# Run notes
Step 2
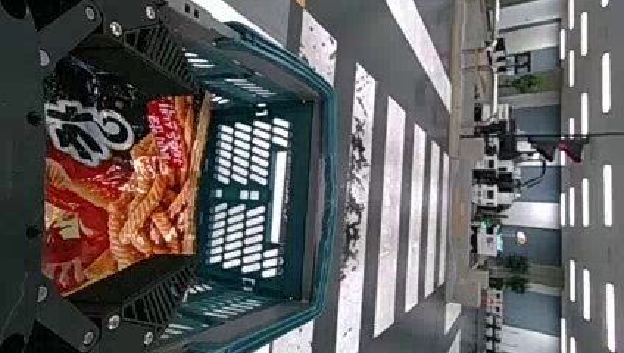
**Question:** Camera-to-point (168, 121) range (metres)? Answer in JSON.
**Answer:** {"estimate_m": 0.27}

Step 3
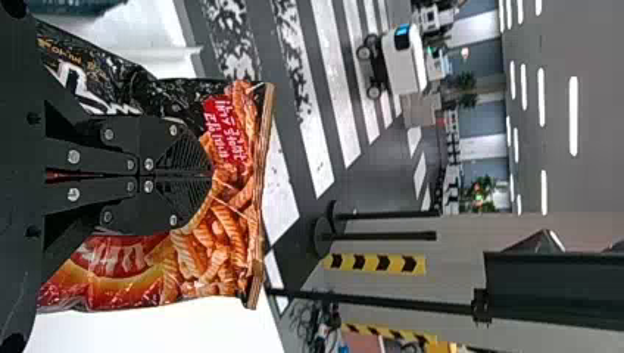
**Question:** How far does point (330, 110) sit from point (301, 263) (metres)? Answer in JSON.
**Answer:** {"estimate_m": 1.45}

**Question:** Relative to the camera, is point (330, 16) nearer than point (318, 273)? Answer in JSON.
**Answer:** {"estimate": false}

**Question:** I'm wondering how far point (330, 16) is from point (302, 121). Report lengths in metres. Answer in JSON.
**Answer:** {"estimate_m": 1.39}

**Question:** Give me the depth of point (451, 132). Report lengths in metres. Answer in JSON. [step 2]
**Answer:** {"estimate_m": 5.80}

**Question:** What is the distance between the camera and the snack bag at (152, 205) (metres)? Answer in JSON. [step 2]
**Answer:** {"estimate_m": 0.26}

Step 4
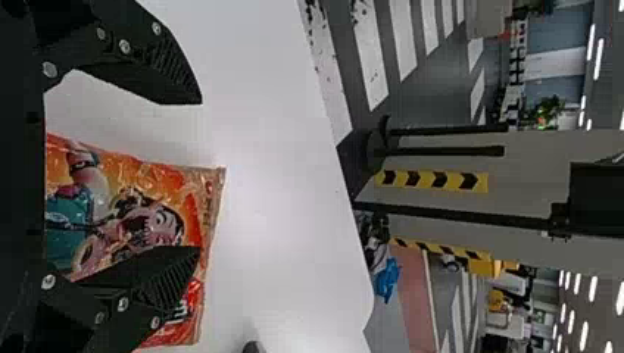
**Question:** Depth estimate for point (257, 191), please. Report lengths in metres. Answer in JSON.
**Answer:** {"estimate_m": 0.41}

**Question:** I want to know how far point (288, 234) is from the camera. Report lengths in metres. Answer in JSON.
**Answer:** {"estimate_m": 0.46}

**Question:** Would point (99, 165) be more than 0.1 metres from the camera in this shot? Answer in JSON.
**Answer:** {"estimate": true}

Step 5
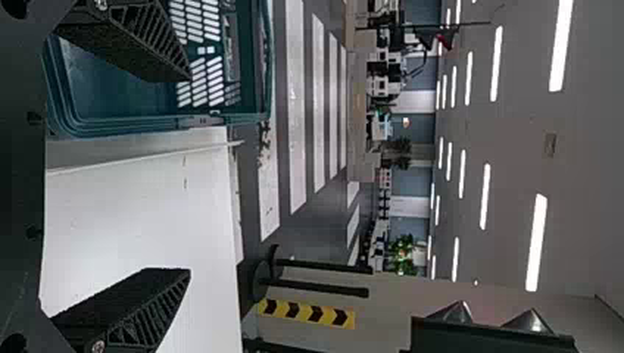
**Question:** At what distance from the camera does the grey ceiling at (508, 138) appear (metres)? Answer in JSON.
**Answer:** {"estimate_m": 4.84}

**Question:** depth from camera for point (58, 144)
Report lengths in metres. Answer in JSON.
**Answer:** {"estimate_m": 0.33}

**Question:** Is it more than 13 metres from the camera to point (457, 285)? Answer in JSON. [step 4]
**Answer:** {"estimate": false}

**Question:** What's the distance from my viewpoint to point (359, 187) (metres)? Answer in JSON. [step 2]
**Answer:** {"estimate_m": 2.53}

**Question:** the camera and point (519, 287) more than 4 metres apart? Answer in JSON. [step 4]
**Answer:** {"estimate": true}

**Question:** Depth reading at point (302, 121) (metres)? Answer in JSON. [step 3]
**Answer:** {"estimate_m": 2.48}

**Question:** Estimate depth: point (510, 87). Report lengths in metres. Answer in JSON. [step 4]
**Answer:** {"estimate_m": 10.74}

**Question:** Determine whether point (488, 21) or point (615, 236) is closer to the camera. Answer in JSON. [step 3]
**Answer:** {"estimate": "point (615, 236)"}

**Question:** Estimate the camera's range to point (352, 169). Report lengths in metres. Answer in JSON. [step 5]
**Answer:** {"estimate_m": 6.79}

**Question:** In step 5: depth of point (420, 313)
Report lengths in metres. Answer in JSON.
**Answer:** {"estimate_m": 2.41}

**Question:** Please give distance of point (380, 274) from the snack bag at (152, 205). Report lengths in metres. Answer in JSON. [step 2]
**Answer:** {"estimate_m": 2.91}

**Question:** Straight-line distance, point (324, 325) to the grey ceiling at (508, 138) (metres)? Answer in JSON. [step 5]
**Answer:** {"estimate_m": 4.12}

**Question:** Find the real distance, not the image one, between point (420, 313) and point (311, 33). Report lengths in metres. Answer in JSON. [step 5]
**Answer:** {"estimate_m": 3.20}

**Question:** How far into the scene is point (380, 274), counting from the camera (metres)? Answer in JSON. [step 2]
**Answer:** {"estimate_m": 2.93}

